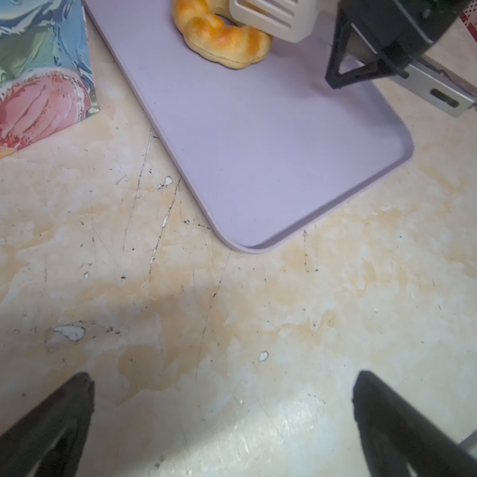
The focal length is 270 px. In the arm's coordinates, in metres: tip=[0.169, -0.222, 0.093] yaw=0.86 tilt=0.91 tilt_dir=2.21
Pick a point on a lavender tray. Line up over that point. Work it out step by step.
Lavender tray: at (276, 144)
Spot straight below the gripper: (182, 377)
Gap right in the image ≈ 0.078 m
Gap up in the image ≈ 0.184 m
Image right, in the arm's axes = (cos(yaw), sin(yaw)) = (cos(0.86), sin(0.86)) = (0.652, 0.758)
Image up, in the arm's axes = (-sin(yaw), cos(yaw)) = (-0.758, 0.652)
Move = gap right * image right + gap up * image up = 0.078 * (0.652, 0.758) + 0.184 * (-0.758, 0.652) = (-0.089, 0.179) m
Goal = tip + move = (0.169, -0.222) + (-0.089, 0.179) = (0.080, -0.043) m
Length of the move = sqrt((-0.089)^2 + 0.179^2) = 0.200 m
Lined up before the move (within 0.02 m)? 0.200 >= 0.02, so no
